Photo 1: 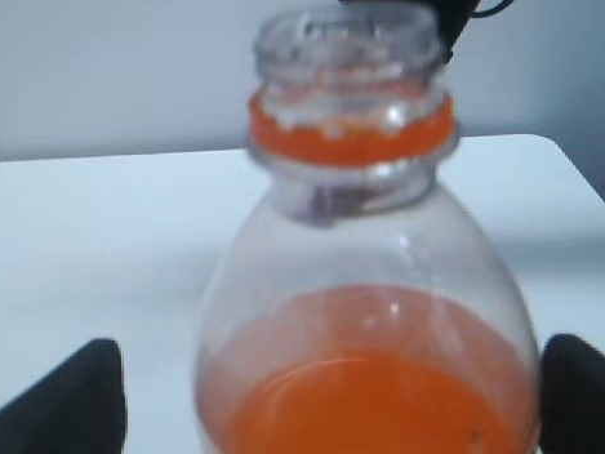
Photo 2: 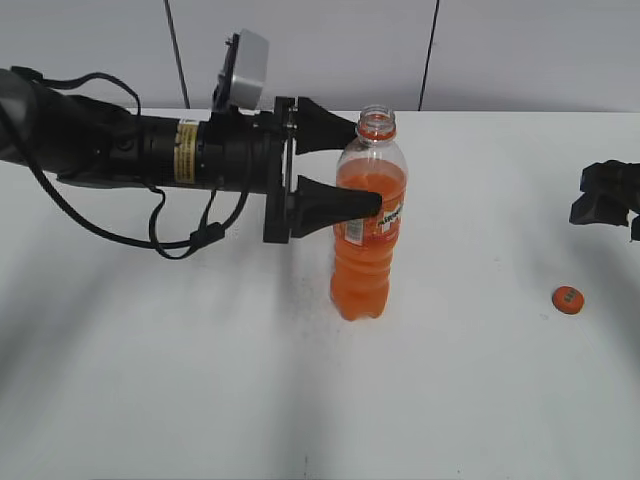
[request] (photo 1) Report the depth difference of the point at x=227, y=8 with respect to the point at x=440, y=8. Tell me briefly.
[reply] by 25.7 centimetres
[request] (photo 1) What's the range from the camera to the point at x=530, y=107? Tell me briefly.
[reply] Approximately 65.2 centimetres.
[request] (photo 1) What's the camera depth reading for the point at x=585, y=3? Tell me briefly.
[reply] Roughly 59.6 centimetres.
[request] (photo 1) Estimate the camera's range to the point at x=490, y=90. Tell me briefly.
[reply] Maybe 64.4 centimetres.
